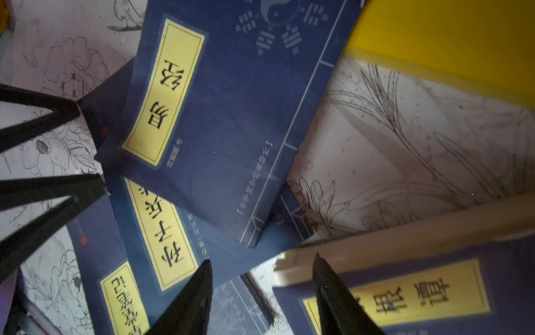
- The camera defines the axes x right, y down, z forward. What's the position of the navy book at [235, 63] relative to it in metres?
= (-0.019, -0.063, 0.126)
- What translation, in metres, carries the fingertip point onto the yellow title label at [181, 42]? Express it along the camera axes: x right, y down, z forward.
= (-0.059, -0.131, 0.038)
